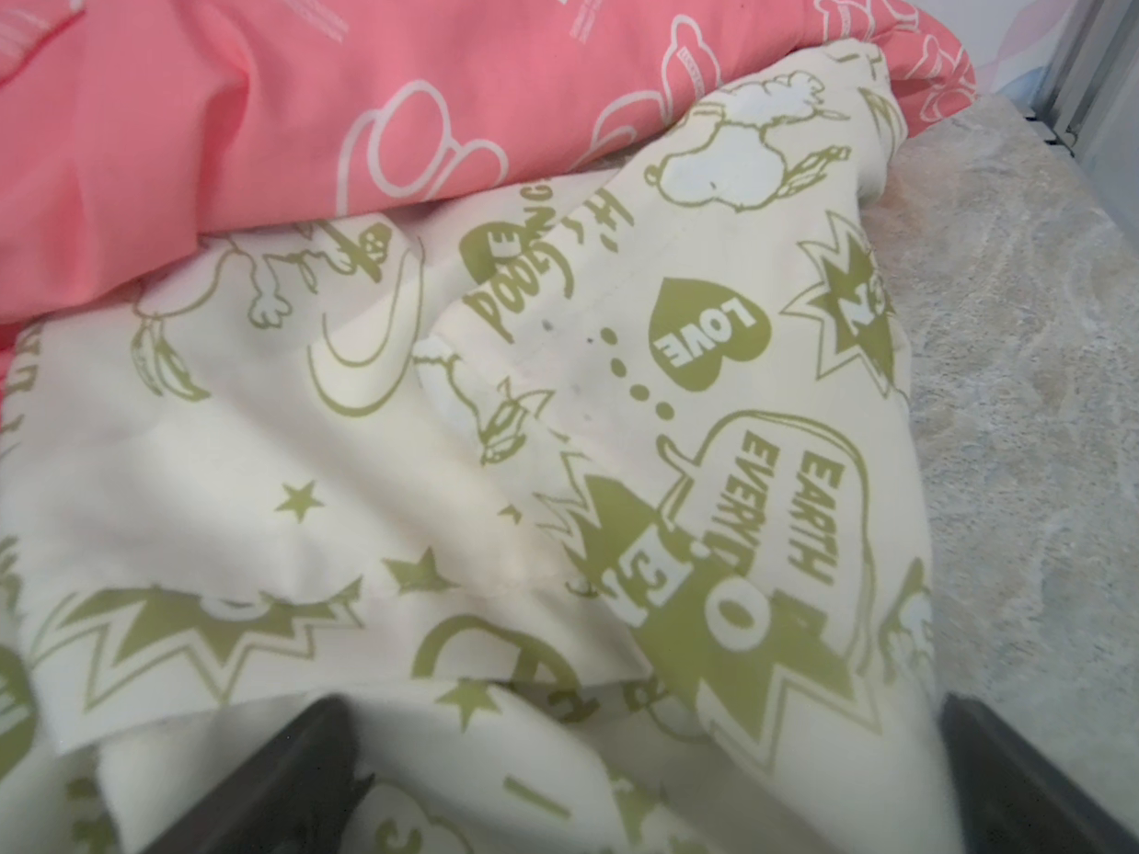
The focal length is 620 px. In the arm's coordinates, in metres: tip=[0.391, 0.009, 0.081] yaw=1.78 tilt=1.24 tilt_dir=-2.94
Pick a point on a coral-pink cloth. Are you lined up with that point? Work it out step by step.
Coral-pink cloth: at (309, 26)
Where the gripper would land if lowered straight down: (639, 751)
Offset right in the picture ~ -0.069 m
Offset up in the picture ~ 0.109 m
Picture right, in the arm's axes = (cos(yaw), sin(yaw)) = (cos(1.78), sin(1.78)) = (-0.208, 0.978)
Picture up, in the arm's axes = (-sin(yaw), cos(yaw)) = (-0.978, -0.208)
Move = offset right * picture right + offset up * picture up = -0.069 * (-0.208, 0.978) + 0.109 * (-0.978, -0.208) = (-0.092, -0.090) m
Target = tip + move = (0.391, 0.009) + (-0.092, -0.090) = (0.299, -0.081) m
Distance to move = sqrt((-0.092)**2 + (-0.090)**2) = 0.129 m
Lined up (within 0.02 m)? 0.129 >= 0.02, so no
